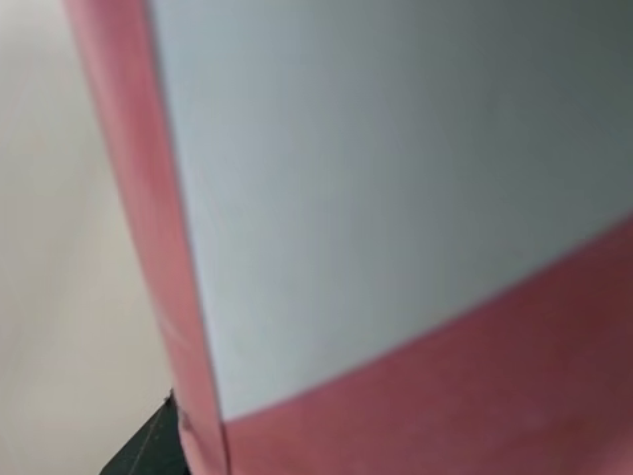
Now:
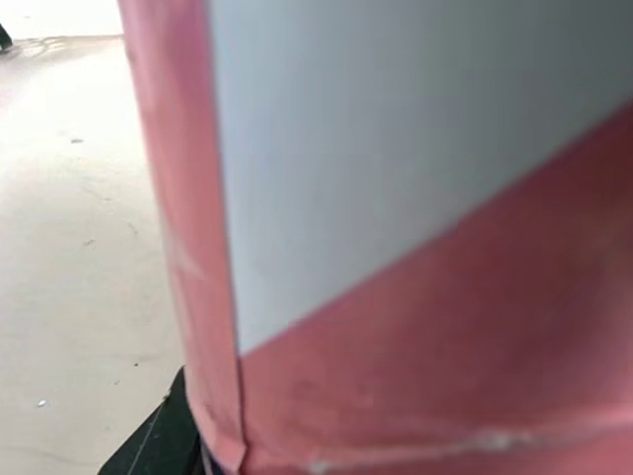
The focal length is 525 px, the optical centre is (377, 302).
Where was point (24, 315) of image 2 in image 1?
out of view
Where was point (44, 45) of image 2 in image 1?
out of view
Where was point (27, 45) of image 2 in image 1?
out of view
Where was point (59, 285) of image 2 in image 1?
out of view
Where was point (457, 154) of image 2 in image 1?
out of view
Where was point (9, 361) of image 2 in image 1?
out of view
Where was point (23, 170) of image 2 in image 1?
out of view
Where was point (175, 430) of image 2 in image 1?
on the gripper
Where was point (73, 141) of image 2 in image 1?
out of view
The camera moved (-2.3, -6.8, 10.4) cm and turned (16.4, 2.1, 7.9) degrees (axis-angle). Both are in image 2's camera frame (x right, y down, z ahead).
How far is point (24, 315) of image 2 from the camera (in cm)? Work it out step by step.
Match in image 1: out of view, so can't triangulate
Depth by eye ≈ 12.7 cm
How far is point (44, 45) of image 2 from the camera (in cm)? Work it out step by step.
Match in image 1: out of view, so can't triangulate
Depth by eye ≈ 25.6 cm
